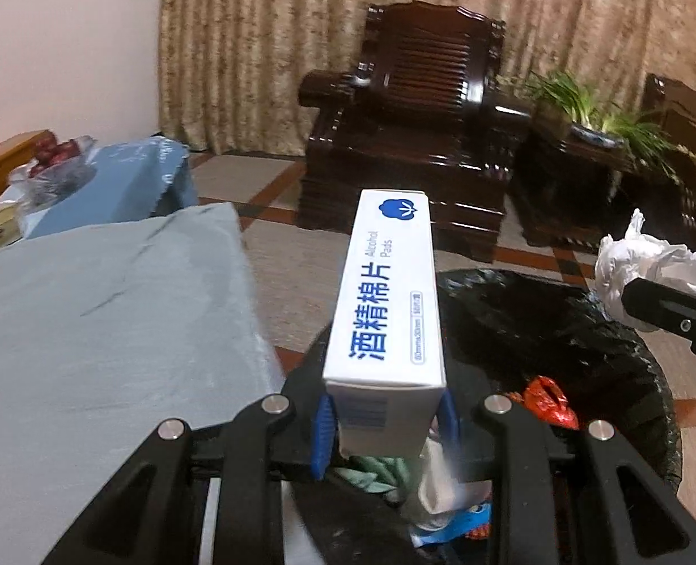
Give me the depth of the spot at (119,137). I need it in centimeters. 181.8 centimeters
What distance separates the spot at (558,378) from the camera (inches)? 12.6 inches
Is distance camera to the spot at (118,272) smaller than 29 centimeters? No
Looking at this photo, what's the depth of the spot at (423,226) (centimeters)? 13.4 centimeters
